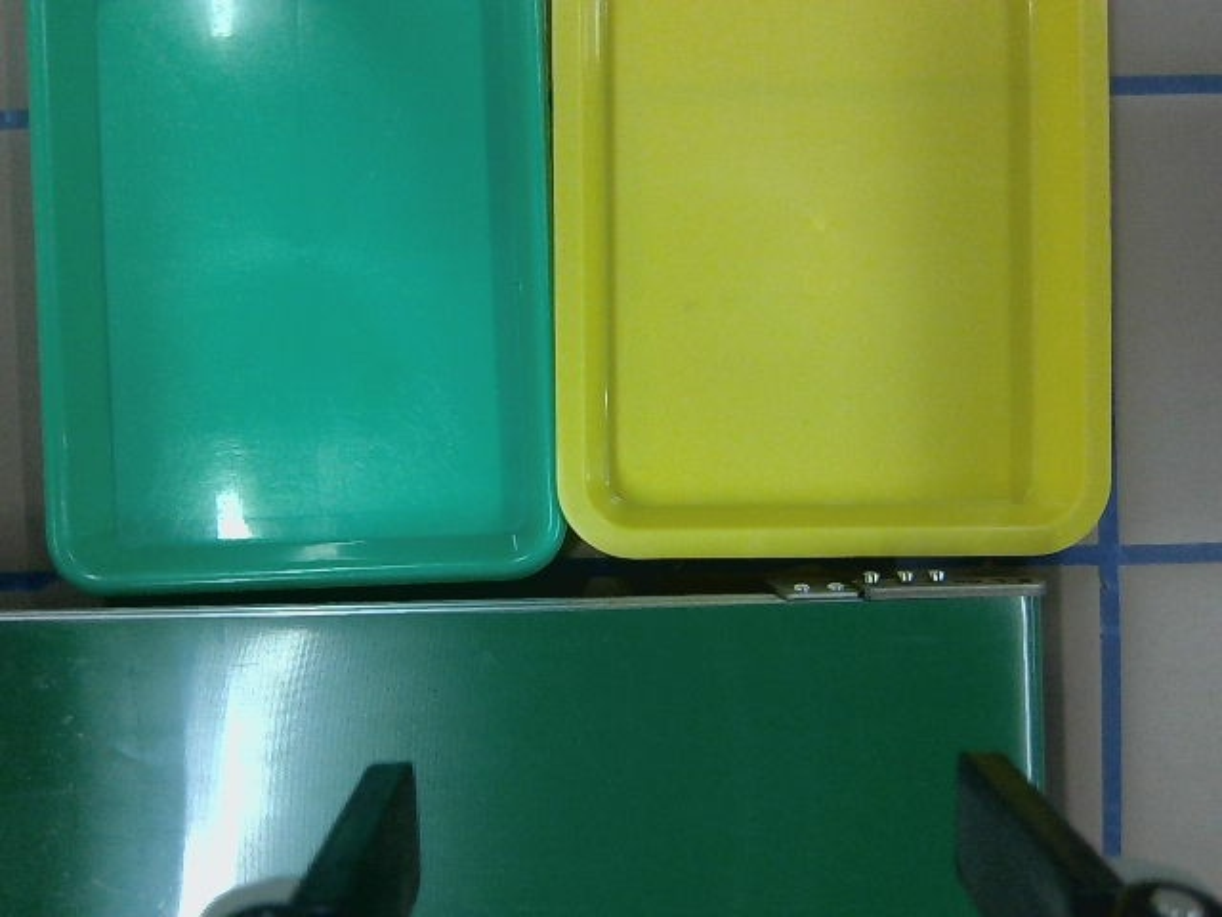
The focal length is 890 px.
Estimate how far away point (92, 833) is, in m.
0.388
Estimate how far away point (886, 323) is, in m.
0.449
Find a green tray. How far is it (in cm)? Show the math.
Location: (294, 249)
Edges: (41, 297), (549, 280)
Apparent span = sqrt((549 - 41)^2 + (297 - 280)^2) = 508 px
True span ≈ 24.7 cm
Distance = focal length * true span / apparent span = 890 * 24.7 / 508 = 43.3 cm
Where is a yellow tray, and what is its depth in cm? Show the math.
Location: (833, 335)
Edges: (556, 278), (1108, 278)
Apparent span = 1108 - 556 = 552 px
True span ≈ 26.3 cm
Distance = focal length * true span / apparent span = 890 * 26.3 / 552 = 42.4 cm
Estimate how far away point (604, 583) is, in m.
0.454
